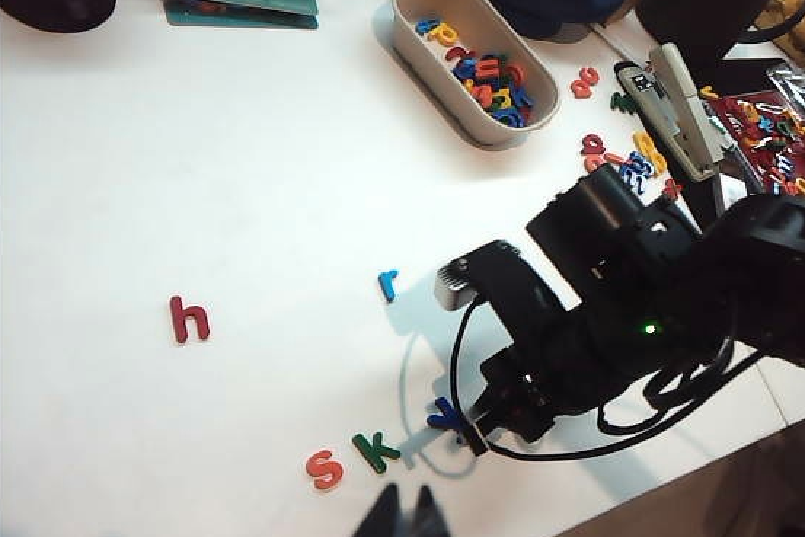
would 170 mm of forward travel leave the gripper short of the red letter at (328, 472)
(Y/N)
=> Y.
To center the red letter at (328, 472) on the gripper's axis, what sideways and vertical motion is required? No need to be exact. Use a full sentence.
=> To line the gripper up with the red letter at (328, 472) in its own frame, it should move 88 mm left and 265 mm down.
